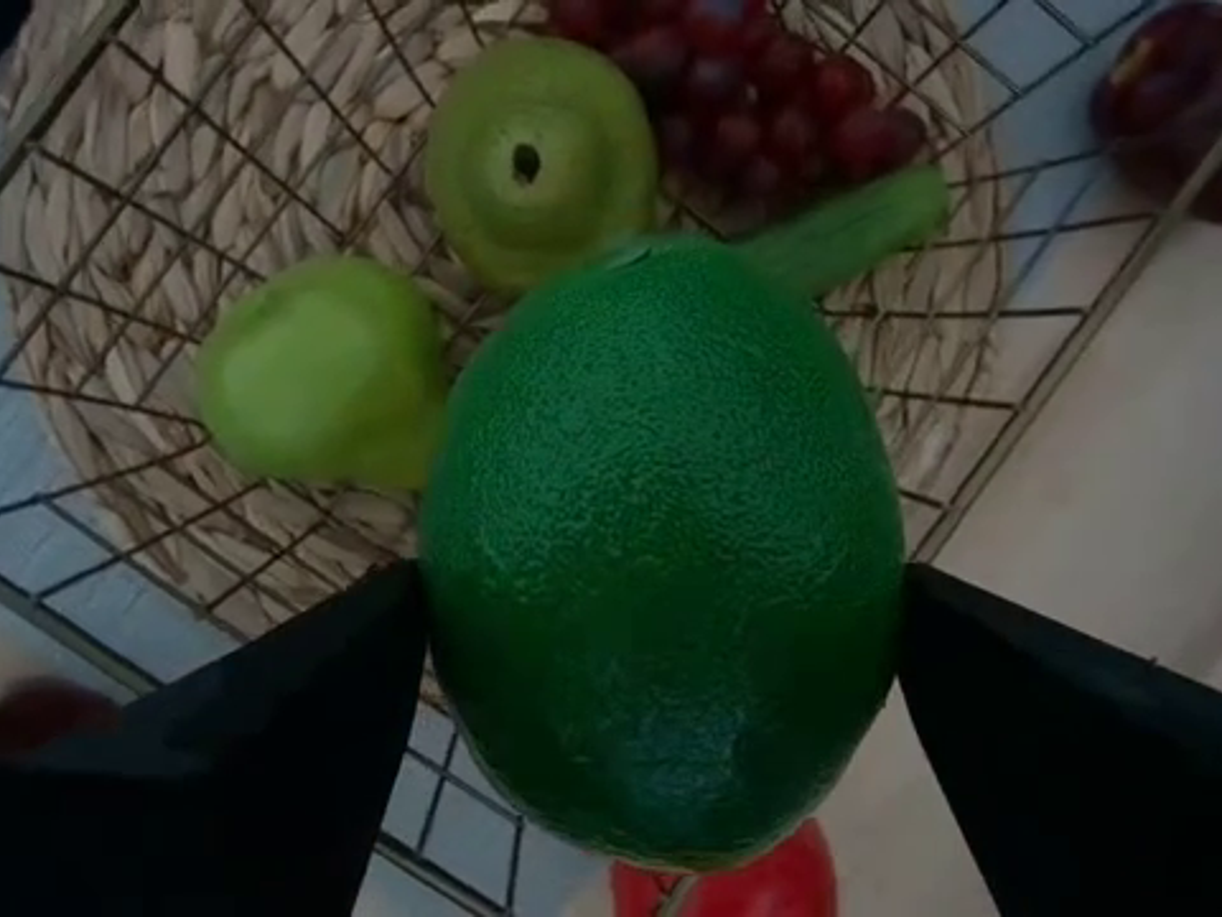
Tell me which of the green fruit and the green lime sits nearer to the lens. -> green lime
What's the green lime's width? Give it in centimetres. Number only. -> 5.8
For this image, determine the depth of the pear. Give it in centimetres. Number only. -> 21.2
